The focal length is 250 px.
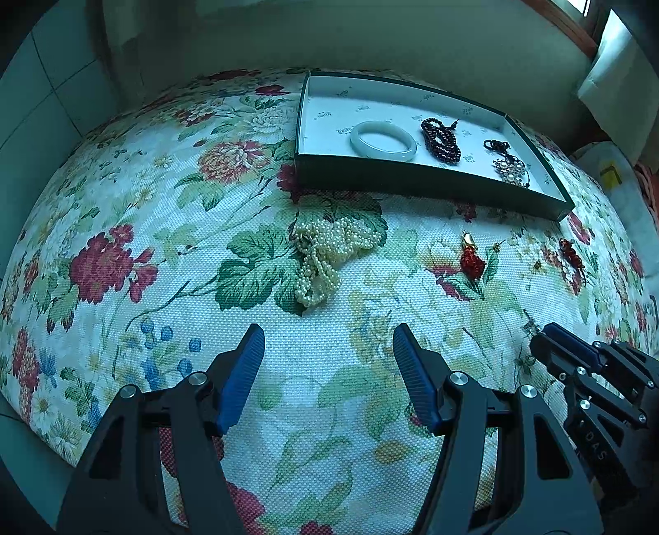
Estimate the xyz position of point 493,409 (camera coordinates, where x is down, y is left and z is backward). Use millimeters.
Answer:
(49, -55, -62)

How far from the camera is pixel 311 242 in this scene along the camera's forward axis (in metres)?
0.161

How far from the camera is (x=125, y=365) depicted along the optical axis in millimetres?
118

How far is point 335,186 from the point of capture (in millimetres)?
197

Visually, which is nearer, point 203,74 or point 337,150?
point 337,150

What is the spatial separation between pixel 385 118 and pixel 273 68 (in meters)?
0.325

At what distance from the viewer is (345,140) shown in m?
0.236

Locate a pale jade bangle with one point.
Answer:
[382, 139]

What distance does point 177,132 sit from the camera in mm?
241

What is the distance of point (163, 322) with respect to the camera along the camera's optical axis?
5.39 inches

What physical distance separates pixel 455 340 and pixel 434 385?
0.291 feet

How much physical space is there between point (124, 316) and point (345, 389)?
6.21 inches

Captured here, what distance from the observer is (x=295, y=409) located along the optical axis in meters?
0.122

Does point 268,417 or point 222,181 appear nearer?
point 268,417

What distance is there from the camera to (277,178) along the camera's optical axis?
20.4cm

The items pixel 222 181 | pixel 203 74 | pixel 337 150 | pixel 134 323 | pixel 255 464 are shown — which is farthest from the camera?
pixel 203 74

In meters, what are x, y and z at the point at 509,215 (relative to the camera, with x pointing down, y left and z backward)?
(-0.052, -0.188, -0.212)

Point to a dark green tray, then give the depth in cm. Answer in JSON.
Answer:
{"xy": [412, 181], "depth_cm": 18.9}

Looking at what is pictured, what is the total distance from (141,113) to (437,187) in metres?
0.468

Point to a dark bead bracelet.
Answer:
(440,139)
